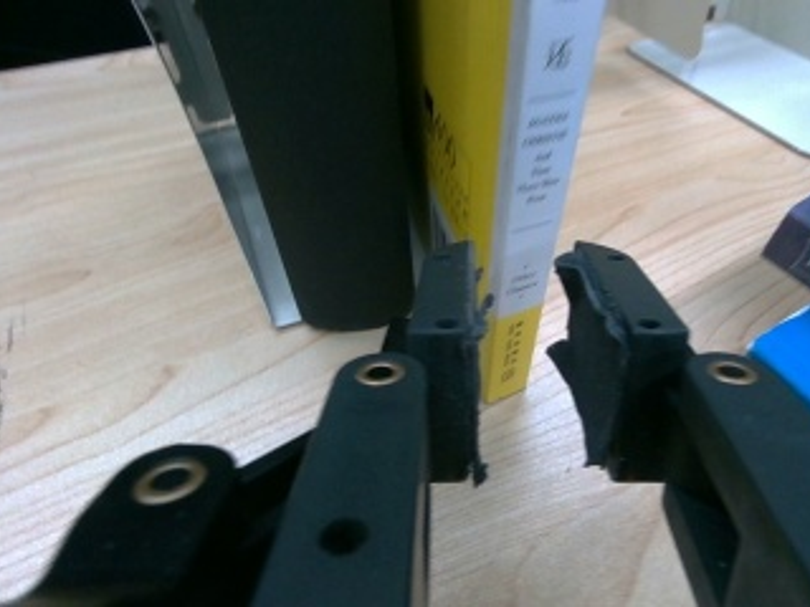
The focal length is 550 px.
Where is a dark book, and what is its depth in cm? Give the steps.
Pixel: (312, 153)
Edges: (253, 170), (405, 142)
Span in pixels = √((405 − 253)² + (170 − 142)²) = 155 px
Physical span ≈ 3.7 cm
Depth = focal length × physical span / span in pixels = 550 × 3.7 / 155 = 13.1 cm
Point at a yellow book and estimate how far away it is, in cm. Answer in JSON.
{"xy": [489, 190], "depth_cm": 10.7}
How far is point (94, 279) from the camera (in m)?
0.192
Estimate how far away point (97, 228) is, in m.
0.210
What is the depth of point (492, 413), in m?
0.159
